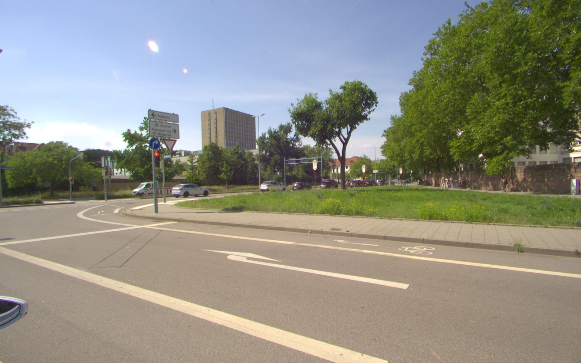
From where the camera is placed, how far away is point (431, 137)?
128 feet

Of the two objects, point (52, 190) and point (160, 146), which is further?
point (52, 190)

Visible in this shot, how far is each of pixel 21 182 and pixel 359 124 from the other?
46281mm

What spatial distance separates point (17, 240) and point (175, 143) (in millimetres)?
8749

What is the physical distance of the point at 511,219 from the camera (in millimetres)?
10056

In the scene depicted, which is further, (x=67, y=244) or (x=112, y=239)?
(x=112, y=239)

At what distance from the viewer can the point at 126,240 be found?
28.1 ft

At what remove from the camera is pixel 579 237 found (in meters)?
7.52

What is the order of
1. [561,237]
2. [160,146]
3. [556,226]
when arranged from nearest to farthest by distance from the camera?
[561,237]
[556,226]
[160,146]

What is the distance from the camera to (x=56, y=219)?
14145 mm

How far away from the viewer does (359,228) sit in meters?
9.58

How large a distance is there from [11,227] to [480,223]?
1712 cm

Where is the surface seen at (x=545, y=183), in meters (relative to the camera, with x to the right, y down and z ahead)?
(21.62, -0.33, 25.28)

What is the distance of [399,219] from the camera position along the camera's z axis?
10941mm

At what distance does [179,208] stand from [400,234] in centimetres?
1318

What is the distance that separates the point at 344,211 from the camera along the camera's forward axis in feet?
40.1

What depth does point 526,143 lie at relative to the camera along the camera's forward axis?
84.2 feet

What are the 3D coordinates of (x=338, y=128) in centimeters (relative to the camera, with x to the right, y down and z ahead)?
(475, -568, 2985)

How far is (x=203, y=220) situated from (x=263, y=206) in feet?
13.9

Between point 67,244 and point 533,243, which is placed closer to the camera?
point 533,243

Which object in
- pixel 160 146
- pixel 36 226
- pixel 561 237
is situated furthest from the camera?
pixel 160 146

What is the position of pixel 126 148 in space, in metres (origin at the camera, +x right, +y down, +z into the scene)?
(-30.51, -6.94, 55.30)

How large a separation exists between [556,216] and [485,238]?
17.3 ft
